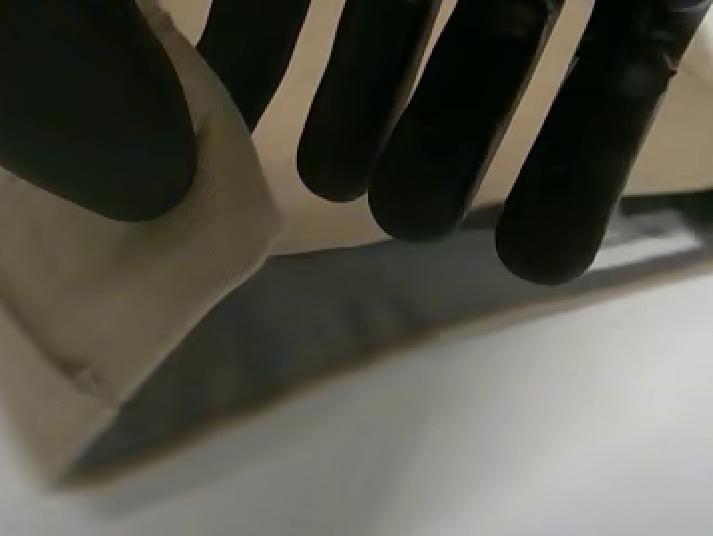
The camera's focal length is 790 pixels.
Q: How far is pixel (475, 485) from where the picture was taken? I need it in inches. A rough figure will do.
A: The camera is 10 in from pixel (475, 485).
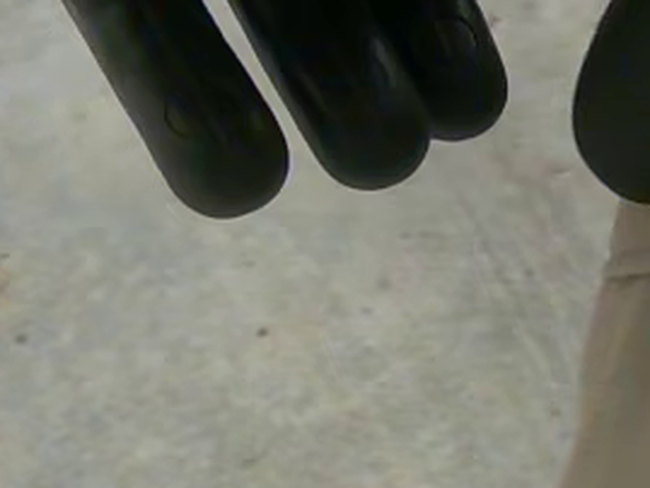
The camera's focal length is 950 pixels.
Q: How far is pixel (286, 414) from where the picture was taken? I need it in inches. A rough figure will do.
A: The camera is 20 in from pixel (286, 414).
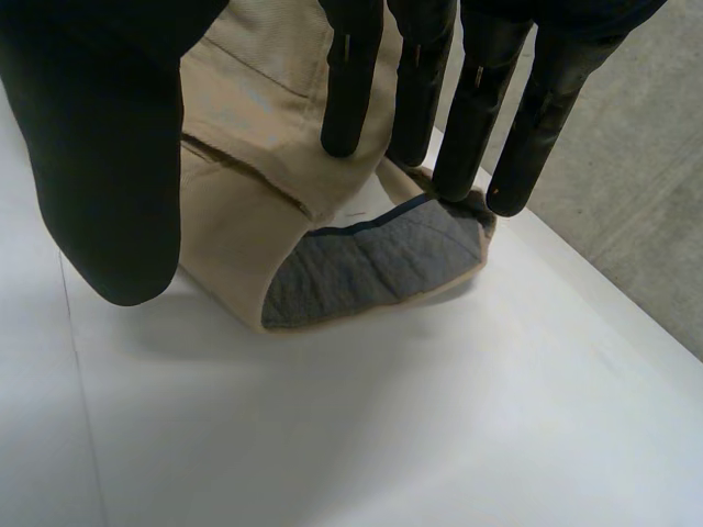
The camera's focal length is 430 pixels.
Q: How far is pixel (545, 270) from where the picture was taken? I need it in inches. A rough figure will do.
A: The camera is 14 in from pixel (545, 270).
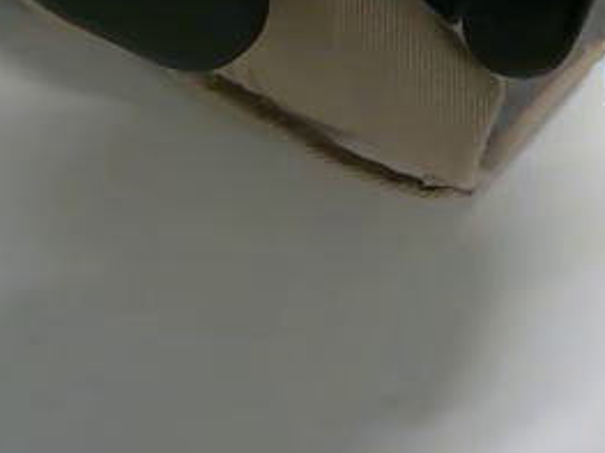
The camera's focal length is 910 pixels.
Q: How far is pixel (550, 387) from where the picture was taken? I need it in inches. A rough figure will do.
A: The camera is 9 in from pixel (550, 387).
